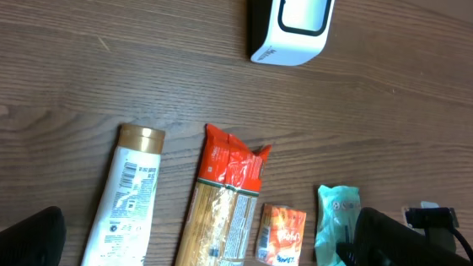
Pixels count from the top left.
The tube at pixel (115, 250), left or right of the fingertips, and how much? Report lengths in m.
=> 0.094 left
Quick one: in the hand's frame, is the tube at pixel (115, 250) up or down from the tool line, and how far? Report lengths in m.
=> 0.170 down
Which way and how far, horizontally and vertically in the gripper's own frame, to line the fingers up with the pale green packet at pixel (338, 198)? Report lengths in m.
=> 0.202 right / 0.209 down
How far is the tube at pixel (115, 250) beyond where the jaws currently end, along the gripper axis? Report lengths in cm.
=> 12.8
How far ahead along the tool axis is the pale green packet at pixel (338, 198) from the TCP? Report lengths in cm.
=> 25.5
